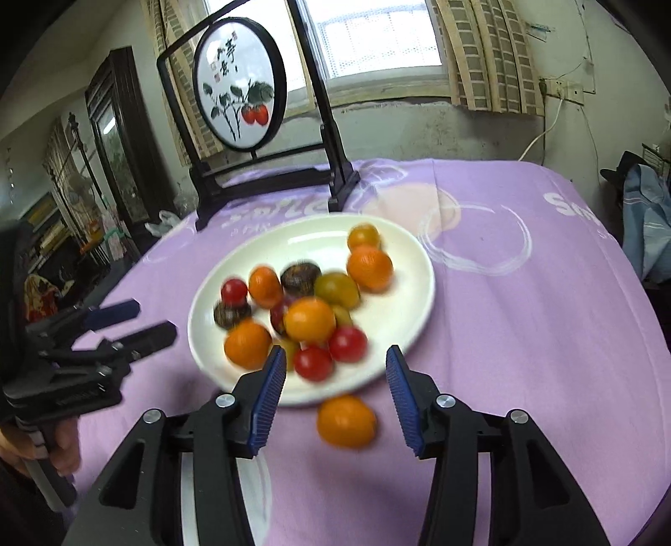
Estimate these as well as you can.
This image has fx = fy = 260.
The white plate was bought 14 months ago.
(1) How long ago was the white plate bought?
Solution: The white plate was bought 14 months ago.
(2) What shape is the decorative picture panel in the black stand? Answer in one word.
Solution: Round
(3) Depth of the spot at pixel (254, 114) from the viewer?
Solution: 14.7 inches
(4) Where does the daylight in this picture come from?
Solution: The window at the back
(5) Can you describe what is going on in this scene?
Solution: A white plate piled with small red, orange, green and dark fruits sits on a table with a purple cloth, and one orange fruit lies off the plate near the open black gripper. Another black gripper is held by a hand on the left. A round decorative picture in a black stand is at the back of the table, in front of a window with curtains.
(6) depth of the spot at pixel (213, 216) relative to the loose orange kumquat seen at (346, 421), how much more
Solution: 16.7 inches
